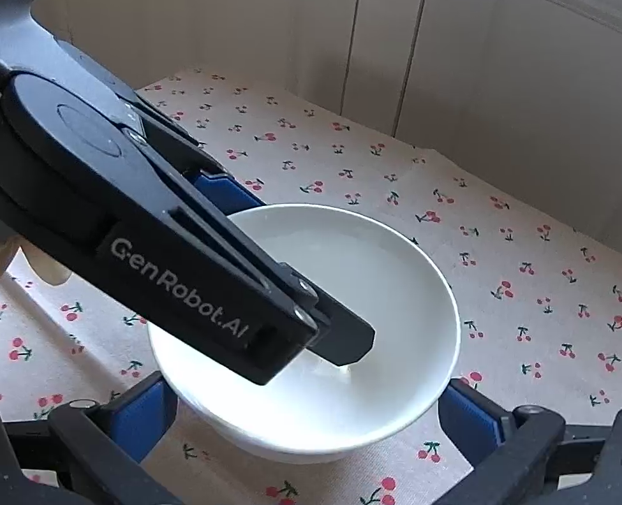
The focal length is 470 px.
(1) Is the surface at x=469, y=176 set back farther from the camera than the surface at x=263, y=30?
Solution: nope
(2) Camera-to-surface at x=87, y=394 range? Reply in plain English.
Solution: Somewhere near 20.2 cm.
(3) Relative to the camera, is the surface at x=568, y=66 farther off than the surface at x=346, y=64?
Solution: nope
